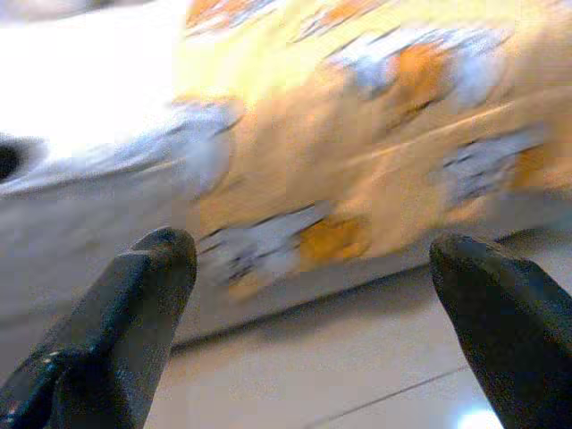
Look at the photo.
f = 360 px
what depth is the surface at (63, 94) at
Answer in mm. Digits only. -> 537
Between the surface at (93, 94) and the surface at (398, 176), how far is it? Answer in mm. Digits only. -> 502
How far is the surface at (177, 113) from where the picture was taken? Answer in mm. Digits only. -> 524
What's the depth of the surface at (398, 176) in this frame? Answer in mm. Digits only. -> 624
